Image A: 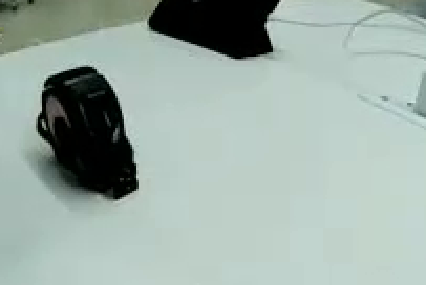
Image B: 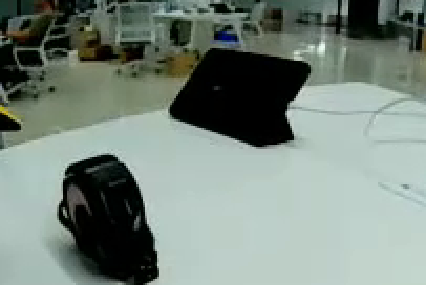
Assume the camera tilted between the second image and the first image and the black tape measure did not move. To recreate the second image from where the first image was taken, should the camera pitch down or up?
Up
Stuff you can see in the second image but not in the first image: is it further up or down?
Up
